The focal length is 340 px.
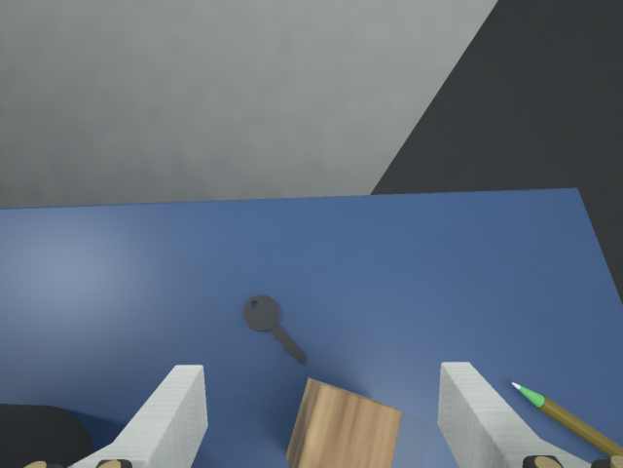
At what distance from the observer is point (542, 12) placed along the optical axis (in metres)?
1.709

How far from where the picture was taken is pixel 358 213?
22.0 centimetres

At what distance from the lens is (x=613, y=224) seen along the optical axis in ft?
4.377

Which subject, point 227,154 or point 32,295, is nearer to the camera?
point 32,295

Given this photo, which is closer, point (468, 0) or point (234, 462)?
point (234, 462)

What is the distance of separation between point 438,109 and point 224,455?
59.11 inches

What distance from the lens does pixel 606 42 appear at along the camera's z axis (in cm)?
169.6

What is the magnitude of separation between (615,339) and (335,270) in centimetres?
18.2

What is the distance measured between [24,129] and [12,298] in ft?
1.242

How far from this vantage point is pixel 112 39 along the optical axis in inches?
13.15

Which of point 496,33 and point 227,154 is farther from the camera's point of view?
point 496,33

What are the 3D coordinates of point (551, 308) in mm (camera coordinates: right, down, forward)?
(151, 47, 216)

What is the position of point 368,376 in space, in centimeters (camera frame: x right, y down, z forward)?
(3.1, 7.8, 18.8)

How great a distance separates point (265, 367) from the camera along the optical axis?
0.183m

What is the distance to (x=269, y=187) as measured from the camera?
66.3 centimetres

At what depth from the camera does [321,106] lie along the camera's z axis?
457mm

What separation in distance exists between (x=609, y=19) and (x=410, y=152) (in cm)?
146.6
